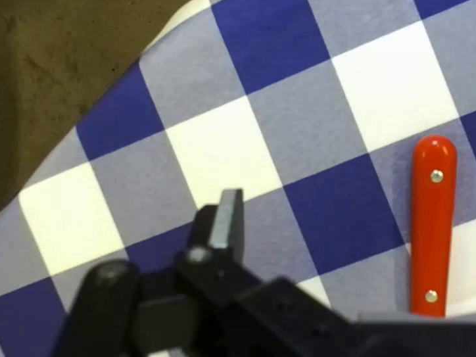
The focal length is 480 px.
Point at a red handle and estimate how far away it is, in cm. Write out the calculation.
Location: (435, 152)
Edge pixels: (411, 225), (452, 227)
Apparent size = √((452 − 411)² + (227 − 225)²) = 41 px
True size ≈ 1.6 cm
Depth = focal length × true size ÷ apparent size = 480 × 1.6 ÷ 41 = 18.7 cm
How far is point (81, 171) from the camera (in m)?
0.227
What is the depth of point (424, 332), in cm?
9.4
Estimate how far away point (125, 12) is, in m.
0.962
